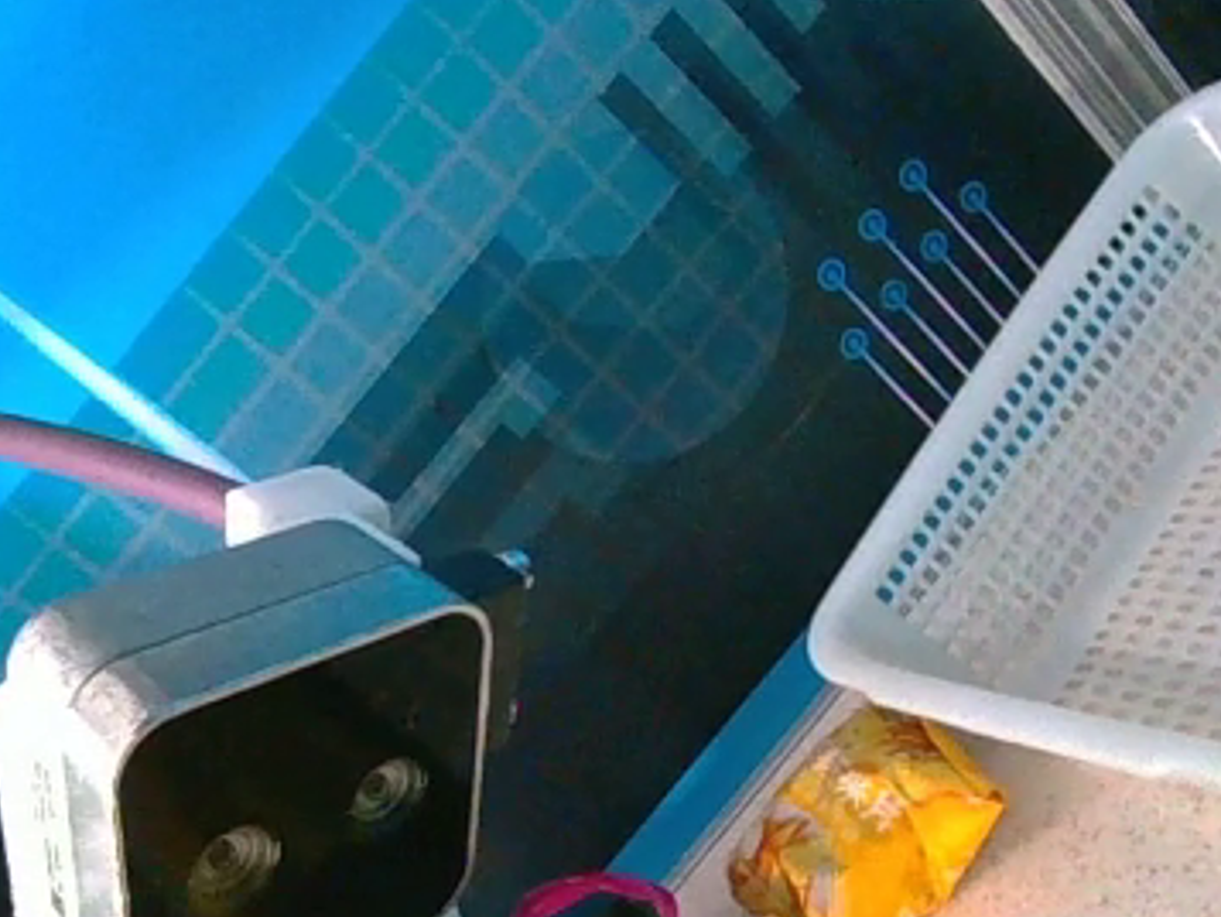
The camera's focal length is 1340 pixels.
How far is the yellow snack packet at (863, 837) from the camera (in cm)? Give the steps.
True span ≈ 8.8 cm
Edges: (795, 773), (935, 904)
Apparent span = √((935 - 795)² + (904 - 773)²) = 192 px
Distance = focal length · true span / apparent span = 1340 · 8.8 / 192 = 61.4 cm
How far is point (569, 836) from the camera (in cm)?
80.6
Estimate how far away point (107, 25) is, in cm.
64.8
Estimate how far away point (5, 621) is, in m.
0.701
